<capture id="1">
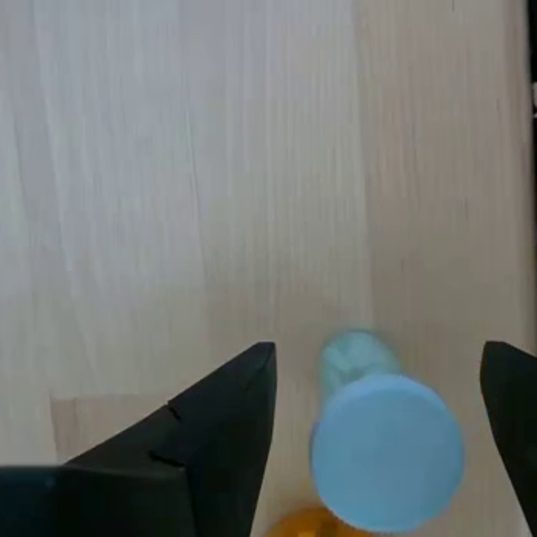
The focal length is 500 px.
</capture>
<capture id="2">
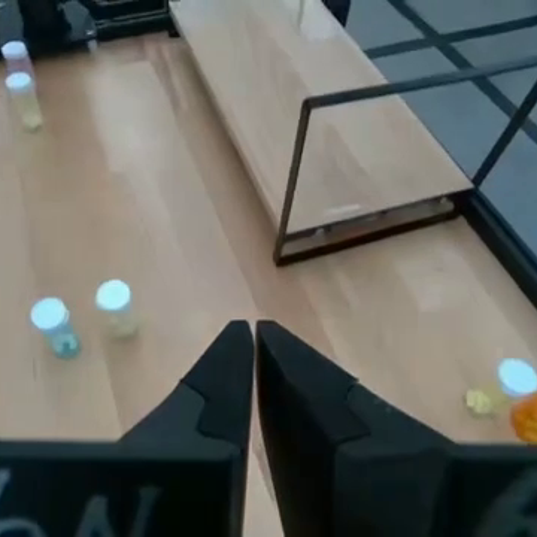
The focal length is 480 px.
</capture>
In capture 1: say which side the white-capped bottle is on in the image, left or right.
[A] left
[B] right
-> B
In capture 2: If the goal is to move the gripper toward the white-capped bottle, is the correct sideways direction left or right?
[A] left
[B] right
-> A
